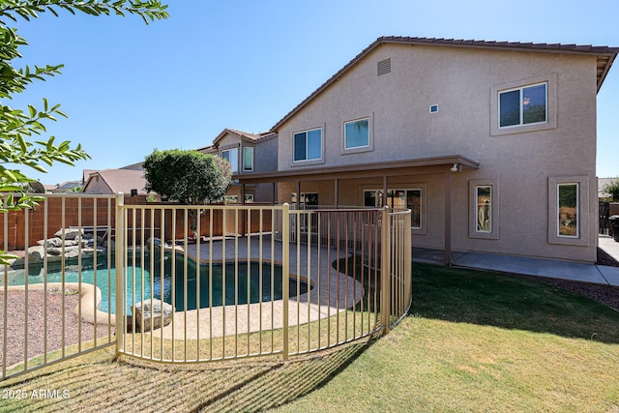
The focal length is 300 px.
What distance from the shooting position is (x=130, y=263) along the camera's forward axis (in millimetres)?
12422

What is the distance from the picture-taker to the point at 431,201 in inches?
489

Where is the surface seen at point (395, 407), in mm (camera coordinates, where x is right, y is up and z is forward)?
(854, -2007, 2990)

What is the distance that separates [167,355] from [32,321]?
2875 millimetres

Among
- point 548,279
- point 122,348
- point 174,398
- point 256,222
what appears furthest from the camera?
point 256,222

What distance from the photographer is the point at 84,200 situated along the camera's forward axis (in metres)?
17.4

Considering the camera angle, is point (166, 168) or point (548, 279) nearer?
point (548, 279)

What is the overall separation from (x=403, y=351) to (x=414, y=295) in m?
2.70

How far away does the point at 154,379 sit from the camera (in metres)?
3.36

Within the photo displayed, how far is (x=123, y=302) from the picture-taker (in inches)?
150

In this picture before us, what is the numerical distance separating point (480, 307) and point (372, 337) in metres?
2.75

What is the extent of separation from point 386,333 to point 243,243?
1068 cm

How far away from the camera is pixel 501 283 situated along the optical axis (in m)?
7.52

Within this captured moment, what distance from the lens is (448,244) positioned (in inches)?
376

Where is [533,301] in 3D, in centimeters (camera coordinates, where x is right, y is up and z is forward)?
(465, -197, 623)

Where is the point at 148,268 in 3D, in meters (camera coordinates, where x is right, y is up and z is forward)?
(-6.12, -2.35, 11.40)

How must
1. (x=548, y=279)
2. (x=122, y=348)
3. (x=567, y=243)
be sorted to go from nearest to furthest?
1. (x=122, y=348)
2. (x=548, y=279)
3. (x=567, y=243)

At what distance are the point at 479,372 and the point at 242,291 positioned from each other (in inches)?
238

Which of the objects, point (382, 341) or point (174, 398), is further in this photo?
point (382, 341)

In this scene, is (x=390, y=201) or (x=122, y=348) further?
(x=390, y=201)

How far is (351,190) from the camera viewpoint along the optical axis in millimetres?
15039

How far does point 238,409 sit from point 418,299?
14.9ft

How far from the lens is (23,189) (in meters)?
1.70
